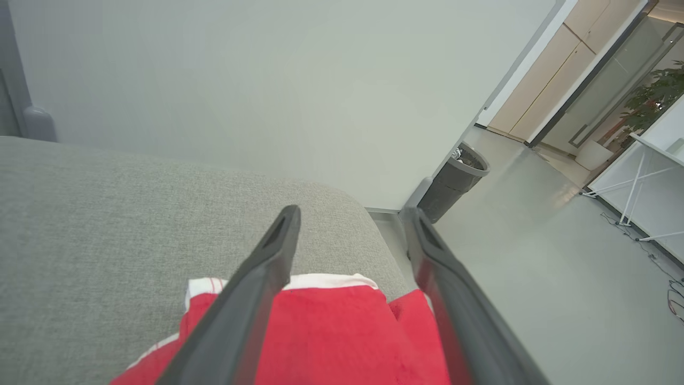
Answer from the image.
- Which one is more distant from the lens: the folded red garment seen at (331, 331) or point (330, 15)? Reply in plain English.
- In terms of distance to the camera, between the folded red garment seen at (331, 331) and point (330, 15) the larger belongs to point (330, 15).
- Is point (521, 91) nearer the camera than point (593, 301), or is it the reverse? Reply in plain English.
- Of point (593, 301) and point (521, 91), the one nearer the lens is point (593, 301).
- Can you tell how far point (379, 122) is from the camera? Reply in plain English.
- The distance between the lens and point (379, 122) is 67.2 cm.
- Point (600, 192) vs point (332, 228): is the first one farther from the camera? (yes/no)
- yes
- How far away from the viewer does point (584, 266) sit? Reply in plain English.
- In camera coordinates, point (584, 266) has a depth of 153.2 cm.
